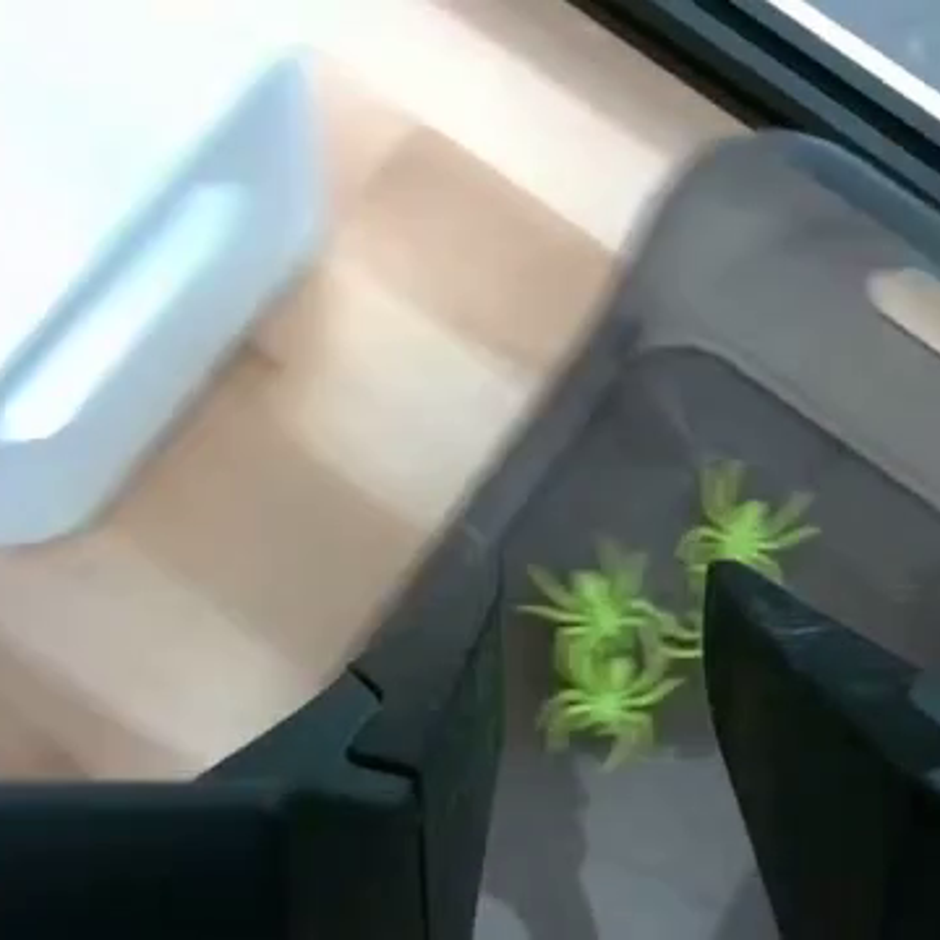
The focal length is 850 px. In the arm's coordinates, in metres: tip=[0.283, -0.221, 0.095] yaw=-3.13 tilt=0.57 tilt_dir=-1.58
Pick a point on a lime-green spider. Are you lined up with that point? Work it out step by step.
Lime-green spider: pixel (614, 693)
Where the gripper would land: (584, 627)
Error right in the image ≈ 0.007 m
Error up in the image ≈ -0.015 m
Image right, in the arm's axes = (cos(yaw), sin(yaw)) = (cos(-3.13), sin(-3.13)) = (-1.000, -0.012)
Image up, in the arm's axes = (-sin(yaw), cos(yaw)) = (0.012, -1.000)
Move = error right · image right + error up · image up = 0.007 · (-1.000, -0.012) + (-0.015) · (0.012, -1.000) = (-0.007, 0.015) m
Target = tip + move = (0.283, -0.221) + (-0.007, 0.015) = (0.276, -0.206) m
Distance to move = √((-0.007)² + 0.015²) = 0.017 m
Lined up (within 0.02 m)? 0.017 < 0.02, so yes
